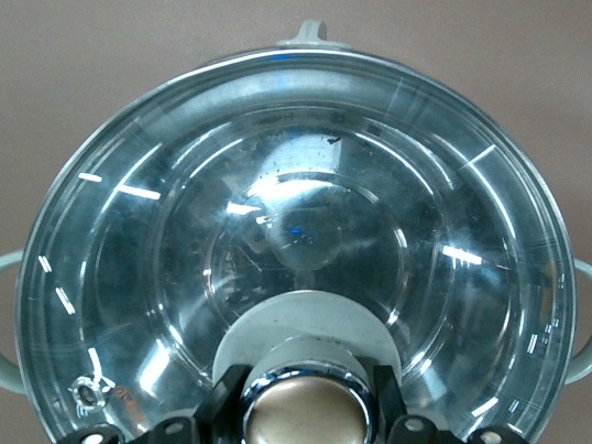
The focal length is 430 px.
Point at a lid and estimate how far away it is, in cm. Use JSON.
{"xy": [280, 171], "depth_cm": 21.6}
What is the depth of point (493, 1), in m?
0.293
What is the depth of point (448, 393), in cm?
22.4
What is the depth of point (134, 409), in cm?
21.4
